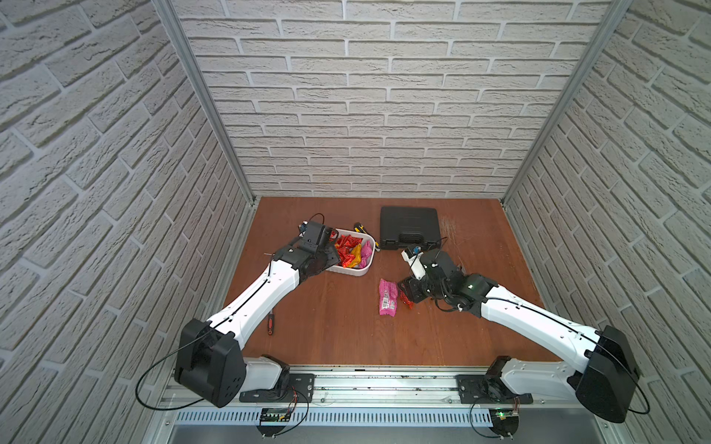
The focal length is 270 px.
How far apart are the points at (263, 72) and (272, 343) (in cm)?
85.2
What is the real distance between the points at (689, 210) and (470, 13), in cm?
69.2
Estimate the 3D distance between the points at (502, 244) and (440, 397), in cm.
62.8
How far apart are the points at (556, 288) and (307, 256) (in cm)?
89.7
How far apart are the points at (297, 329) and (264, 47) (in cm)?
86.8
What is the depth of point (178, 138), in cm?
77.9
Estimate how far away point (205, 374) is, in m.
0.430
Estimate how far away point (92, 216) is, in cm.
53.3
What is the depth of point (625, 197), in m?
0.694
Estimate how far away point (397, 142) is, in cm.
105.6
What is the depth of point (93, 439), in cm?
55.3
